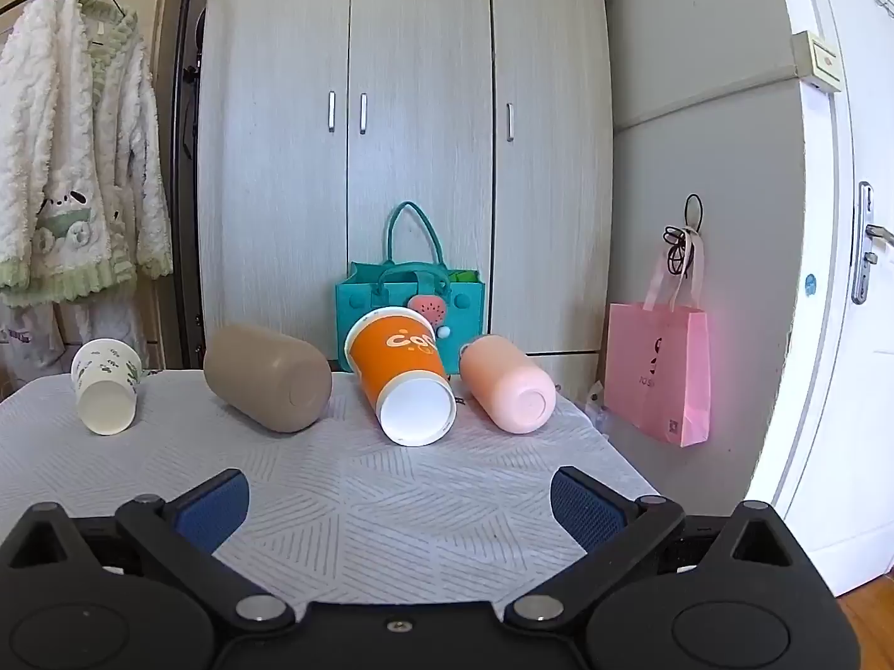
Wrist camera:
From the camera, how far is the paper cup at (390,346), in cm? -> It's roughly 38.3 centimetres from the lens.
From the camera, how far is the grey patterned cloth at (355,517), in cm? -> It's roughly 26.6 centimetres from the lens.
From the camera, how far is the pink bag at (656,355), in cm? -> It's roughly 86.4 centimetres from the lens.
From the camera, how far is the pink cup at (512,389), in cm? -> It's roughly 35.9 centimetres from the lens.
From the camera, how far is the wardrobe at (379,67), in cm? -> It's roughly 92.1 centimetres from the lens.
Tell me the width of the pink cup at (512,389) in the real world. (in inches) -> About 2.2 inches.
